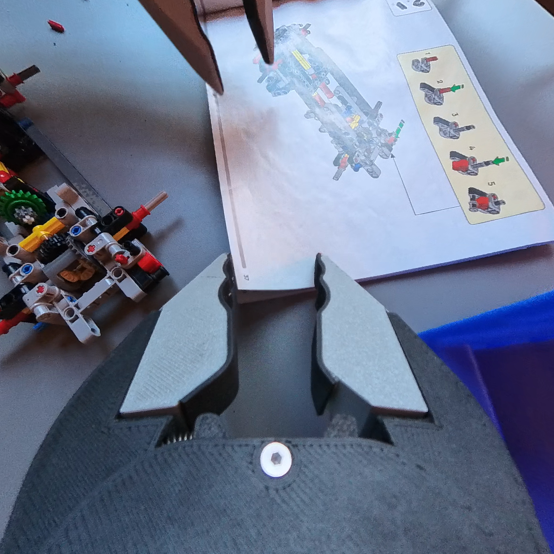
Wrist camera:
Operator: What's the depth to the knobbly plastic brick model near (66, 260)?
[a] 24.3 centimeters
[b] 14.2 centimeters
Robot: [b] 14.2 centimeters
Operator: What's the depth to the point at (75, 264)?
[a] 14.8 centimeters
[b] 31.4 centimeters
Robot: [a] 14.8 centimeters
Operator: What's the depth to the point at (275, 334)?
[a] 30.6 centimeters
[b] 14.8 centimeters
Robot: [b] 14.8 centimeters
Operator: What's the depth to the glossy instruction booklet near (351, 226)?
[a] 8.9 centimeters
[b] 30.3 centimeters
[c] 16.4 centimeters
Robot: [c] 16.4 centimeters
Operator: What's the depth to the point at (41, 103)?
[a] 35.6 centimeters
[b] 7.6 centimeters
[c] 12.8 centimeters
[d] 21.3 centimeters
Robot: [d] 21.3 centimeters
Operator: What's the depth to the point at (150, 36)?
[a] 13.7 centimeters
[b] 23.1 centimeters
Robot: [b] 23.1 centimeters
